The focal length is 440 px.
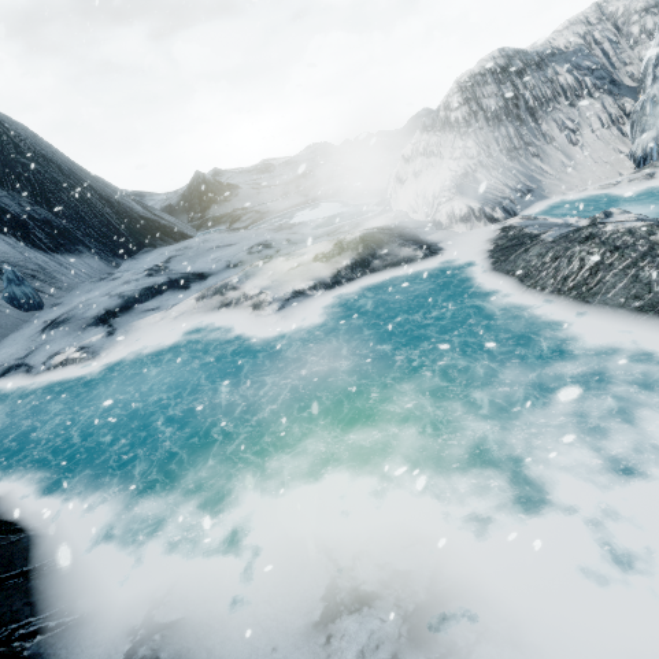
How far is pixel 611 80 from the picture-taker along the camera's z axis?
17591mm

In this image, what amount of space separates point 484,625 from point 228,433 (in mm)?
4900

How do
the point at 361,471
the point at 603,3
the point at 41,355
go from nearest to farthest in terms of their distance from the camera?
the point at 361,471, the point at 41,355, the point at 603,3

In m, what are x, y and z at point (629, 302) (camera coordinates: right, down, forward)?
(4.93, -0.47, 7.51)

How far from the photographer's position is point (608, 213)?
1065 cm

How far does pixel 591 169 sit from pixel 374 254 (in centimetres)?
888

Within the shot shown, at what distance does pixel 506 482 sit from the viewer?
532 cm

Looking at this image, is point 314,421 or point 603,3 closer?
point 314,421

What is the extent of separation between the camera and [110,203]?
26228 millimetres

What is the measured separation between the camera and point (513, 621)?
3.92 m

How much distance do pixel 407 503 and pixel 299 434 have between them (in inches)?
91.2

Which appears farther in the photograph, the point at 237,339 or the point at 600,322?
the point at 237,339

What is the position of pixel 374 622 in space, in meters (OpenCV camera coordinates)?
(0.38, 2.53, 3.96)

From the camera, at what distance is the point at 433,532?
190 inches

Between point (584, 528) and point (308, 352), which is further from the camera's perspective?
point (308, 352)

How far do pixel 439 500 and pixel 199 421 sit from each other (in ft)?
15.7

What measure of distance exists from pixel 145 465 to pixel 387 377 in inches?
174

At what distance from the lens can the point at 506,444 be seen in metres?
5.87

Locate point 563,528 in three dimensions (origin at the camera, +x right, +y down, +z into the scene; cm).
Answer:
(233, 198, 465)

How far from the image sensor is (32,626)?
4675 millimetres

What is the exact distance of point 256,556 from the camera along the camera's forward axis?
504 cm

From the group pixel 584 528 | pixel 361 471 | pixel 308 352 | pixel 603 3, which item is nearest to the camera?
pixel 584 528

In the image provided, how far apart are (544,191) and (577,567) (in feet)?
45.6
